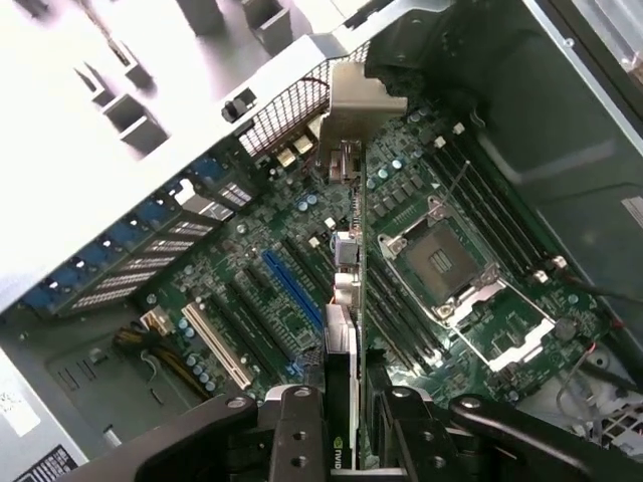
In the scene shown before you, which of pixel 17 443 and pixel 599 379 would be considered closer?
pixel 17 443

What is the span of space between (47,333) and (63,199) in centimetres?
17.0

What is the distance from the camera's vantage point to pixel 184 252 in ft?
1.108

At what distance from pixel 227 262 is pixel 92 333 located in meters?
0.116

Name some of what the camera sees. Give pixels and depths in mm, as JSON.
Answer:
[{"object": "CPU socket", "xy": [442, 257], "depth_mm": 346}]

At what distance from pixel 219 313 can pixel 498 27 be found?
0.955ft

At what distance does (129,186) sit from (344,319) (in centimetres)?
12.8

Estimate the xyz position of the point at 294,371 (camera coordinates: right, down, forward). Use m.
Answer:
(-0.022, 0.105, 0.332)

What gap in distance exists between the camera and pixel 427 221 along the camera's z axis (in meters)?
0.345

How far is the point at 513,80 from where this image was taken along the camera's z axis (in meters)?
0.260

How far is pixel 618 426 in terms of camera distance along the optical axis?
0.338m

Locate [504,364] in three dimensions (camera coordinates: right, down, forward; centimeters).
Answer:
(13.9, 8.9, 29.7)

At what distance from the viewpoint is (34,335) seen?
0.739ft

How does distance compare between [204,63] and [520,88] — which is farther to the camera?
[204,63]

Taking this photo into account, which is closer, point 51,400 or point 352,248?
point 352,248

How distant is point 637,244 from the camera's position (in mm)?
262

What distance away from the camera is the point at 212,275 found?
0.345 meters

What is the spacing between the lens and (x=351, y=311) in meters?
0.157
